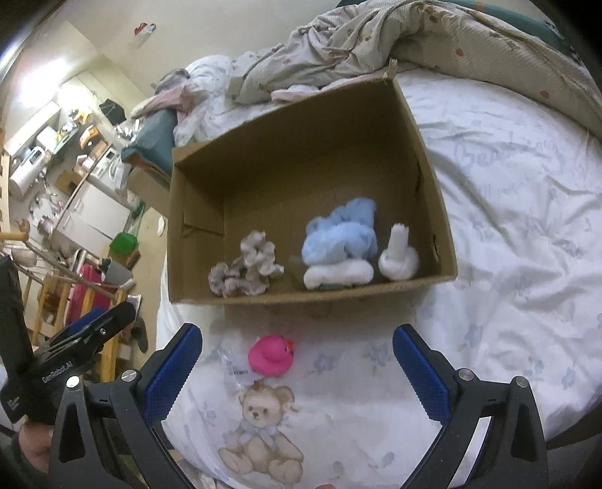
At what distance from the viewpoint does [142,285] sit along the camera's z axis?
1.42 meters

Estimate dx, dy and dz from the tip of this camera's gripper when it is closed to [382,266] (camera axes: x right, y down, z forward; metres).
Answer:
(0.070, -0.031, 0.061)

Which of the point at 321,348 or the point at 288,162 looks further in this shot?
the point at 288,162

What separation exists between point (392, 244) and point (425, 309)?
0.265 feet

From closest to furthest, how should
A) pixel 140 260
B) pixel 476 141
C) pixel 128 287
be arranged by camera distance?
pixel 476 141, pixel 128 287, pixel 140 260

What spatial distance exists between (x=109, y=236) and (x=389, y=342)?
9.300 ft

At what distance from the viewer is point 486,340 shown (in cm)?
15.6

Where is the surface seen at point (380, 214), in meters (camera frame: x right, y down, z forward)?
(0.091, -0.052, 0.247)

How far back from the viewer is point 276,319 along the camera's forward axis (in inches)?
10.64

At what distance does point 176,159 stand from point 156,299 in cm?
128.7

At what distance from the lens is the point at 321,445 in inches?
6.99

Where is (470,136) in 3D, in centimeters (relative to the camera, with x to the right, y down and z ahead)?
(26.1, -19.0, 24.3)

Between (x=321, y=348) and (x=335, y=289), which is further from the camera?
(x=321, y=348)

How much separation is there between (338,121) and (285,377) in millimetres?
287

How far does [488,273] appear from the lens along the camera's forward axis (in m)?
0.17

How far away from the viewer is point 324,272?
7.74 inches

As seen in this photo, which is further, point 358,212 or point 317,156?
point 317,156

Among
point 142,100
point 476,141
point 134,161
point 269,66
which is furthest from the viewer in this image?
point 142,100

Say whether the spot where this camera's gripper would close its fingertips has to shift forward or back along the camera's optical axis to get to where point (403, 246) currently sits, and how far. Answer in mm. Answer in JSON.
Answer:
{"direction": "forward", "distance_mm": 50}

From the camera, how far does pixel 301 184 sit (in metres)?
0.29

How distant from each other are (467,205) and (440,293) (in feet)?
0.40

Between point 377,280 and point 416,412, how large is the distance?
0.444 ft

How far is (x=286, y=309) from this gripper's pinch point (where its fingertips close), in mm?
144

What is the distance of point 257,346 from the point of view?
0.23m

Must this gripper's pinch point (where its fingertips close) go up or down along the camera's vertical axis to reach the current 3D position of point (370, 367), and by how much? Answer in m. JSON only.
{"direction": "down", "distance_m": 0.068}

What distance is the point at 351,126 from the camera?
227 millimetres

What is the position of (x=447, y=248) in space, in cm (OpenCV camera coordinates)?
(10.4, -0.9, 13.8)
